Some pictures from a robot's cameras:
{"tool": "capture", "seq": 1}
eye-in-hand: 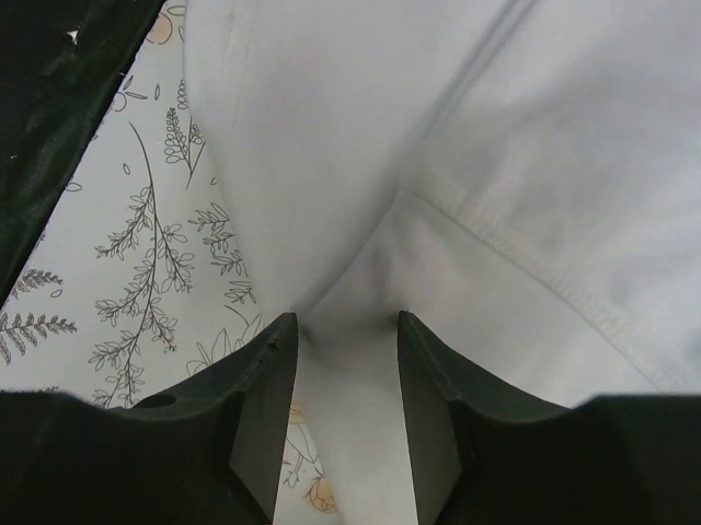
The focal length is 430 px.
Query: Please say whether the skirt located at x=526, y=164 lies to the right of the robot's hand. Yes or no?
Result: yes
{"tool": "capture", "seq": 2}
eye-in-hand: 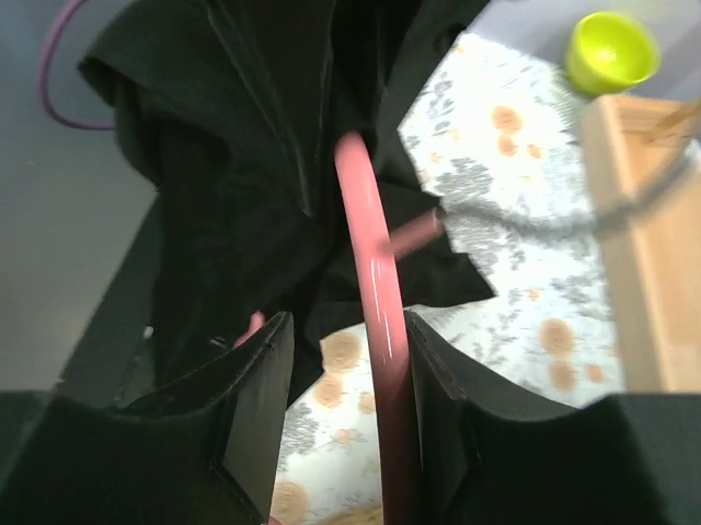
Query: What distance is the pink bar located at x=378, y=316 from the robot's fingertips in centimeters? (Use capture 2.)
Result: Roughly 3.7 cm.
